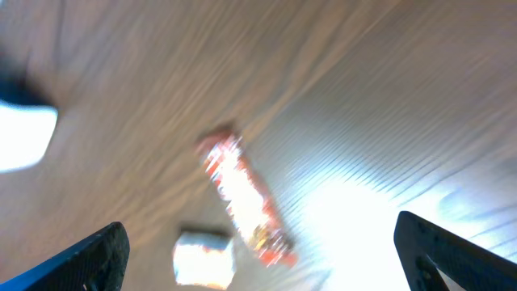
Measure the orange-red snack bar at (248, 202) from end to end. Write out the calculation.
Actual size ≈ 18.3 cm
Edge pixels: (212, 133), (279, 261)
Size in the image = √((279 - 212)² + (261 - 133)²) = 144 px
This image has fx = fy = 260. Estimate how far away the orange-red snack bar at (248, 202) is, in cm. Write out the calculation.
Distance = focal length × actual size / size in the image = 260 × 18.3 / 144 = 33.0 cm
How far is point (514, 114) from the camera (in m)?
0.243
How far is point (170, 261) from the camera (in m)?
0.376
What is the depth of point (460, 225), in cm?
27.6
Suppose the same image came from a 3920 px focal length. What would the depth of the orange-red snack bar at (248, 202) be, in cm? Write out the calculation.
Distance = focal length × actual size / size in the image = 3920 × 18.3 / 144 = 498.2 cm
